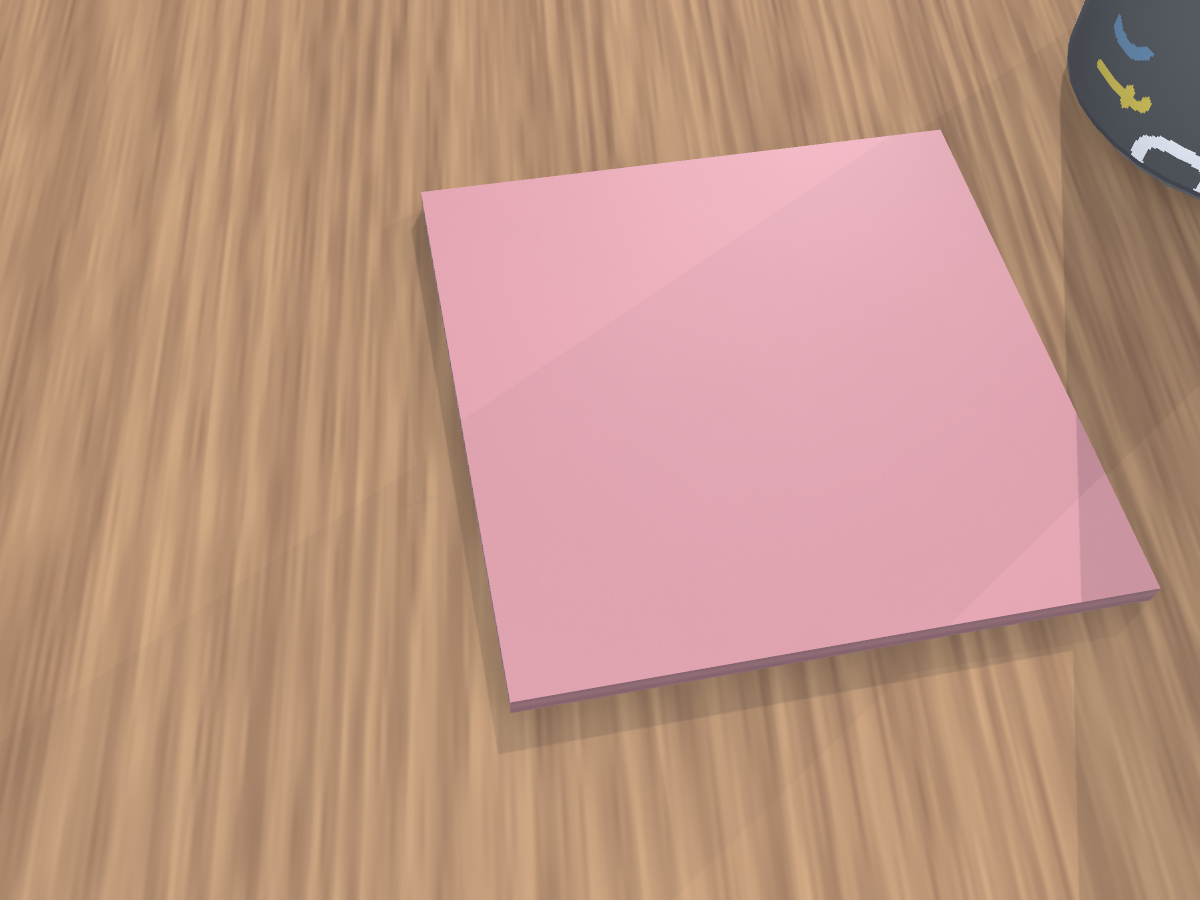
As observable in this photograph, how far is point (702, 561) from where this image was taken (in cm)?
18.9

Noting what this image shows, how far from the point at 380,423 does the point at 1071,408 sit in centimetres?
10.8

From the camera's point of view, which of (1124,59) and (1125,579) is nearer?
(1125,579)

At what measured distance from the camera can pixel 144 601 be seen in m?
0.186

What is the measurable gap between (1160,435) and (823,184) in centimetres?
7.0

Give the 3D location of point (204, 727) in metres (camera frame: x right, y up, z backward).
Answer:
(-0.053, -0.037, -0.177)

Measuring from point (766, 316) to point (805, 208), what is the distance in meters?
0.025

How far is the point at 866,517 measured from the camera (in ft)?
0.635

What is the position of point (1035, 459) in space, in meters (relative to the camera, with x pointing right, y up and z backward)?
(0.066, -0.001, -0.200)

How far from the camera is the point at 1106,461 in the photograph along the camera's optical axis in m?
0.205

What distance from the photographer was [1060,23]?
0.860 ft

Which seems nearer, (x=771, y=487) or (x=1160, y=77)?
(x=771, y=487)

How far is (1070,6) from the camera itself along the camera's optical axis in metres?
0.265

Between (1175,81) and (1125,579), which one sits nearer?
(1125,579)

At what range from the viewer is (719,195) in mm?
228

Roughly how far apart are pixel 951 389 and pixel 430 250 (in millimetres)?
89

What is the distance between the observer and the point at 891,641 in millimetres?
185
